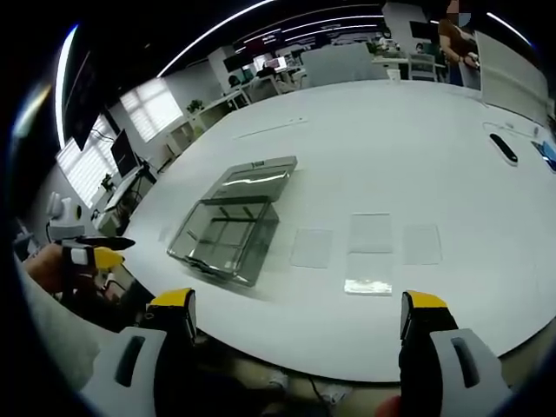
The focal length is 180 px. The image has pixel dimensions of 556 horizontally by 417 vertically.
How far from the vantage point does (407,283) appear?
0.154m

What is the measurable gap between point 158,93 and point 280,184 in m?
5.494

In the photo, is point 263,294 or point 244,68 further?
point 244,68

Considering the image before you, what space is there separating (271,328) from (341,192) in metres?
0.211

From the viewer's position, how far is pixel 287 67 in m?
2.259

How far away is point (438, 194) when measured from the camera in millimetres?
206

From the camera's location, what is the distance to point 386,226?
0.208 metres

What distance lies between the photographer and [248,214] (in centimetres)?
28.6

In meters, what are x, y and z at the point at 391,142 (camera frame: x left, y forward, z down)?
(-0.203, 0.320, -0.144)

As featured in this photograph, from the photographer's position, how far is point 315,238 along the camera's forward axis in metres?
0.233

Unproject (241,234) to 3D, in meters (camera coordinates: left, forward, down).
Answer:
(0.081, 0.279, 0.036)

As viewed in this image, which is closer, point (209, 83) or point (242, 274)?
point (242, 274)

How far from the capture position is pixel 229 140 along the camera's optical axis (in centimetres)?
65.4

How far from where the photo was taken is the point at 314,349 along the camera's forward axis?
14.2 centimetres

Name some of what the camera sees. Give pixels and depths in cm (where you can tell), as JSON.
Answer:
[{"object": "transparent guide fixture", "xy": [227, 228]}, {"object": "white tabletop", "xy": [418, 139], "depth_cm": 30.1}]

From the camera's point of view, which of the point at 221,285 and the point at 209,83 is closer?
the point at 221,285

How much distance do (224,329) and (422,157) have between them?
41.1 cm

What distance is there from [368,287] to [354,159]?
0.233 metres
